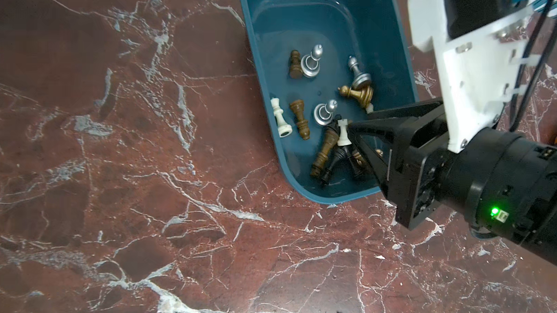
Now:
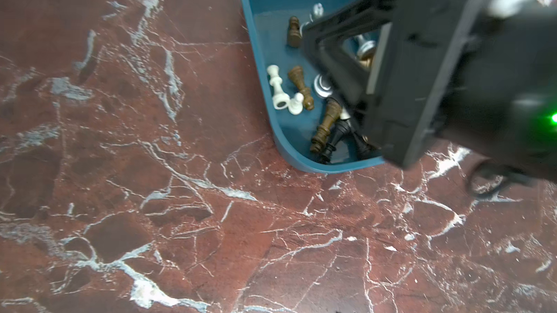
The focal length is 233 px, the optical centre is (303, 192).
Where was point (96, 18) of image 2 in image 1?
[112, 57]
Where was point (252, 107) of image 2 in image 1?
[258, 136]
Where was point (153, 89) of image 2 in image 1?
[168, 123]
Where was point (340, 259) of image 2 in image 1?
[336, 269]
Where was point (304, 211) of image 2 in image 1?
[305, 228]
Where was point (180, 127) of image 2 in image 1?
[194, 157]
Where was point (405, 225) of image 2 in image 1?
[393, 236]
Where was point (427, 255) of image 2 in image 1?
[411, 262]
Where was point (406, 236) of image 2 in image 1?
[393, 246]
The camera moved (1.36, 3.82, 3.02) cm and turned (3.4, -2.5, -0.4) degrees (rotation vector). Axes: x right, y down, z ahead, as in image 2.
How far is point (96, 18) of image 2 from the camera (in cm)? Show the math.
Same point in image 1: (112, 57)
Lens distortion: small, but non-square pixels can throw off triangulation
Depth by eye: about 21.7 cm
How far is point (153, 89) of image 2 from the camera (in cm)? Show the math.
Same point in image 1: (168, 123)
Lens distortion: small, but non-square pixels can throw off triangulation
Depth by eye: about 22.3 cm
